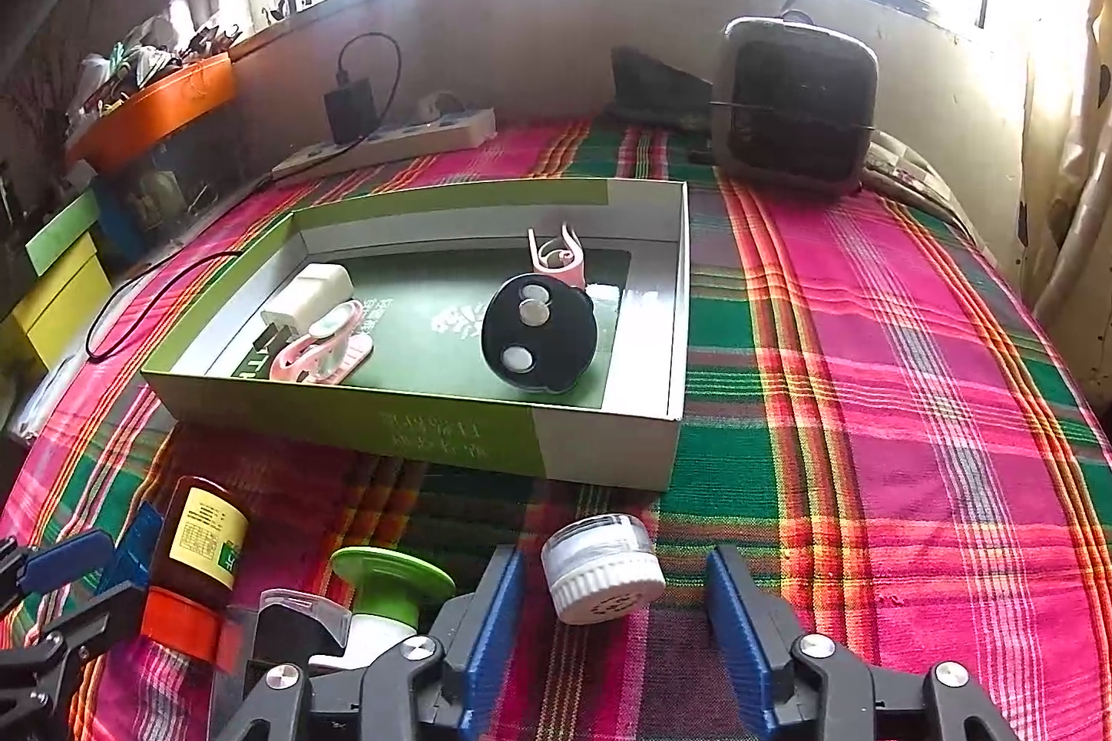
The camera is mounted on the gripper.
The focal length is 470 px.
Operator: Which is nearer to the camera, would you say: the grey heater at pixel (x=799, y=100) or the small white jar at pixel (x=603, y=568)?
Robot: the small white jar
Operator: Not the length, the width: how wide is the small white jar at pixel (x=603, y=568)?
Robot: 2.7 centimetres
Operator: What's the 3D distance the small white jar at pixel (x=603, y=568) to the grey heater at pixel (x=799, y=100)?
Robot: 32.3 centimetres
